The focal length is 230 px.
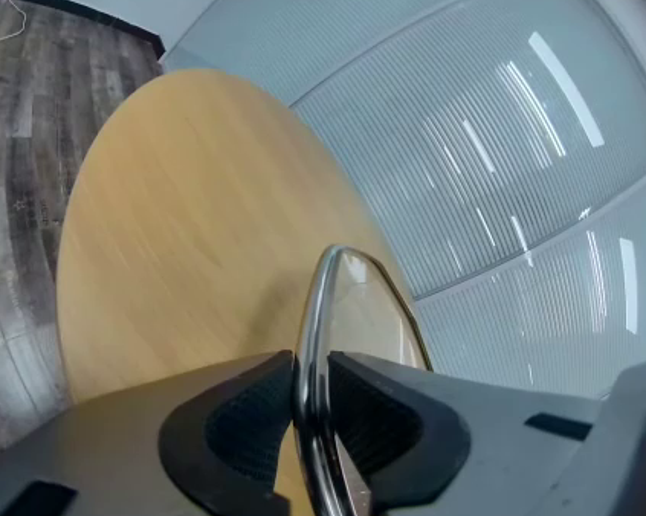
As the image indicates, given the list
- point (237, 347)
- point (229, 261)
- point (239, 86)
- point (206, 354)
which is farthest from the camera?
point (239, 86)

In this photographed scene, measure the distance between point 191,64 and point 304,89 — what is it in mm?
880

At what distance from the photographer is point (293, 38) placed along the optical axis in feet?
2.78

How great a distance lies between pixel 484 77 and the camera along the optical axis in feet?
2.23

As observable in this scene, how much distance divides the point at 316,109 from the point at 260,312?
103.6cm

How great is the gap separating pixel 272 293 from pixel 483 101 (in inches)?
42.66

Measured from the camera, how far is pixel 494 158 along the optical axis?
0.76 metres

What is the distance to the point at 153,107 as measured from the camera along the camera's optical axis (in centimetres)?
14.0

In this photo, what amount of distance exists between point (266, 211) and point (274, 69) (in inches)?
44.60

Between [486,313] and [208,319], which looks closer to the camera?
[208,319]

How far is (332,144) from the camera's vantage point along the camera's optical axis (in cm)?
94.6

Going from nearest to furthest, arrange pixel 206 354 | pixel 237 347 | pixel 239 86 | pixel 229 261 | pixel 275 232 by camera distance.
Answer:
pixel 206 354 < pixel 237 347 < pixel 229 261 < pixel 275 232 < pixel 239 86

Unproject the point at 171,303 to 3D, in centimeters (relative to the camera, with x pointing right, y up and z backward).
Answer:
(-8.2, -2.6, -11.0)

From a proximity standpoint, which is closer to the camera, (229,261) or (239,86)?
(229,261)

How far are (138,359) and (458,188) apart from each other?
103.7cm

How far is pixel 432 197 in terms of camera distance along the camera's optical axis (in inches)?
34.65

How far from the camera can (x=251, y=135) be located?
0.28 meters

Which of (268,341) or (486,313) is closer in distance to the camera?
(268,341)

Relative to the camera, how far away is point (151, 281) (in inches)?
4.10

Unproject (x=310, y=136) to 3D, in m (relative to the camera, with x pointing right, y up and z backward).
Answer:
(-0.030, 0.337, -0.588)

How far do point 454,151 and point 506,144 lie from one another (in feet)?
0.73

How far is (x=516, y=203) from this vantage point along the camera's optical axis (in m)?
0.78

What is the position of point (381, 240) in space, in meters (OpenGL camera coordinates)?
(0.211, 0.063, -0.825)
